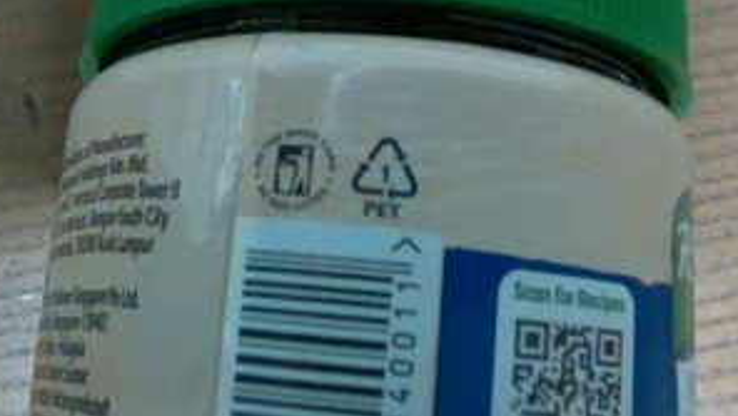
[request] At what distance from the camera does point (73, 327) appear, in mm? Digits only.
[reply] 64
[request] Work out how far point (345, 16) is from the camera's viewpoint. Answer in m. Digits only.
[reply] 0.06
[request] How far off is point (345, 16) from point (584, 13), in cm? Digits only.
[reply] 2
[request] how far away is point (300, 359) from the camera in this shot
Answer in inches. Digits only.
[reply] 2
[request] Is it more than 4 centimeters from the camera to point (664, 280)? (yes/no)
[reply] Yes
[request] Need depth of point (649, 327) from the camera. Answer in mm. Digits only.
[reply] 64
